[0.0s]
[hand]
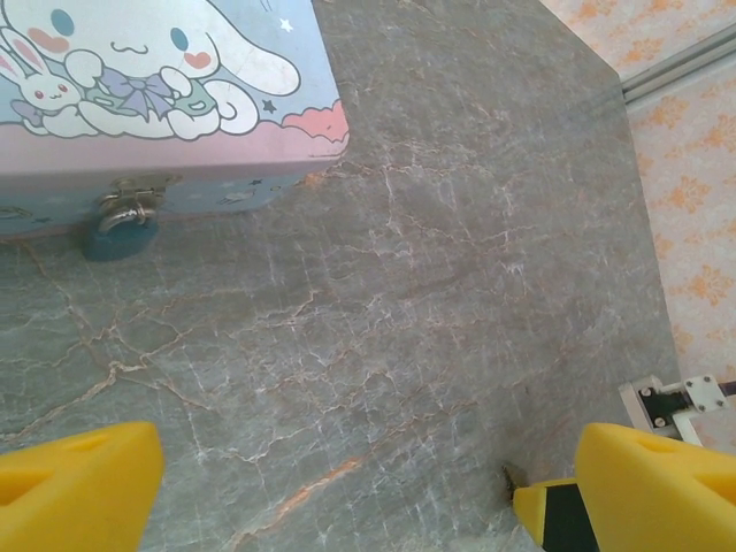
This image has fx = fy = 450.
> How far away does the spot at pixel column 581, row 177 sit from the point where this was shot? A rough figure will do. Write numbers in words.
five hundred twenty-one millimetres
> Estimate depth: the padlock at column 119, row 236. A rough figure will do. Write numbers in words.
one hundred seventy-four millimetres
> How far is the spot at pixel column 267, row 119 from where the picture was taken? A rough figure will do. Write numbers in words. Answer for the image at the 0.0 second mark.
one hundred seventy-one millimetres
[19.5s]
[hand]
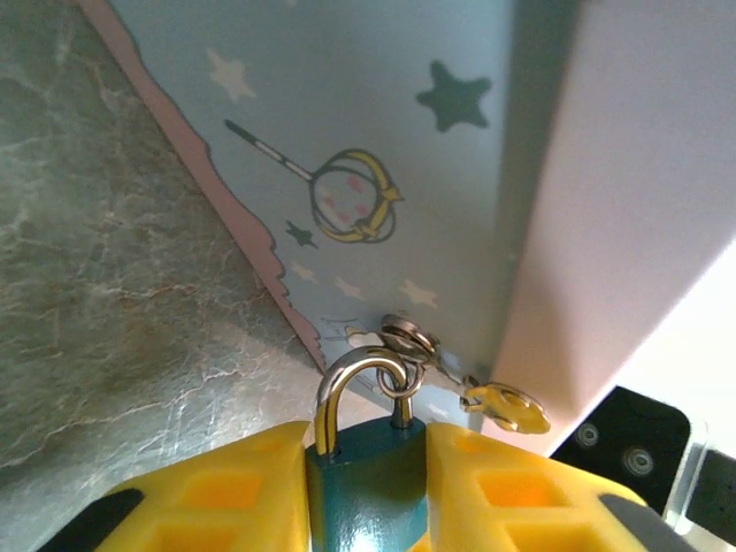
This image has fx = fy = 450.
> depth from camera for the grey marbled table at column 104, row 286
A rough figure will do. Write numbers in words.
seventy-five millimetres
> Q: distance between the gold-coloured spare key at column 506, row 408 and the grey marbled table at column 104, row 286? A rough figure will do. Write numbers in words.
seventy-two millimetres
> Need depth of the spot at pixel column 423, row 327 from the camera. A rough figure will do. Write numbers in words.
eighty millimetres
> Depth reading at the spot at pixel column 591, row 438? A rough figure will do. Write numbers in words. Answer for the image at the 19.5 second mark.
one hundred fifty-three millimetres
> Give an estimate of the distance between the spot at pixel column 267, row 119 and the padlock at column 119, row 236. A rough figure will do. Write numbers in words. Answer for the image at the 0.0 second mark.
seventy-three millimetres
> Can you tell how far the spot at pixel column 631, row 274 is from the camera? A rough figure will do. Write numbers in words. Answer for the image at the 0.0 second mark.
five hundred fifty-two millimetres
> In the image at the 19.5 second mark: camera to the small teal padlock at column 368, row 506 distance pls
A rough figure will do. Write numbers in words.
eighty millimetres
